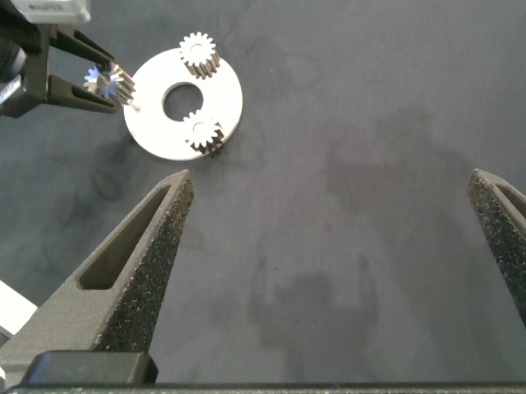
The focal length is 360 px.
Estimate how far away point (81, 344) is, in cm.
6.6
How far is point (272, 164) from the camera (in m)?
0.400
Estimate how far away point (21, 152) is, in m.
0.416
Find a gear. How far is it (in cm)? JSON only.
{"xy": [198, 55], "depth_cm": 38.9}
